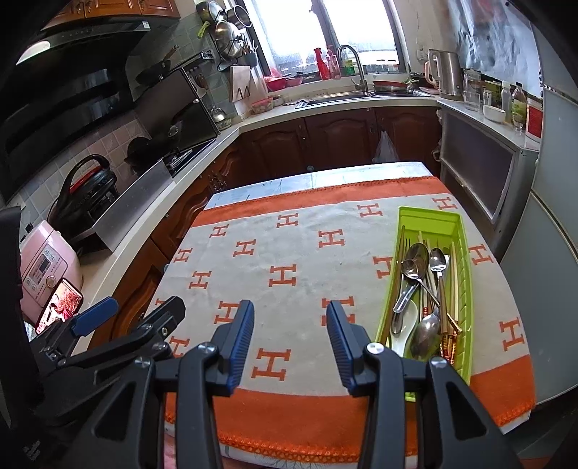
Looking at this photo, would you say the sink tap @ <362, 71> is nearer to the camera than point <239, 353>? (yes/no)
no
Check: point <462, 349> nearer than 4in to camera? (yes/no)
no
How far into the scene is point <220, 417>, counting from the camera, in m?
0.218m
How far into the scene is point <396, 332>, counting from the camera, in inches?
9.2in
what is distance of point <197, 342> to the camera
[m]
0.314m
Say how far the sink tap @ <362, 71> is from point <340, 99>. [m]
0.352m
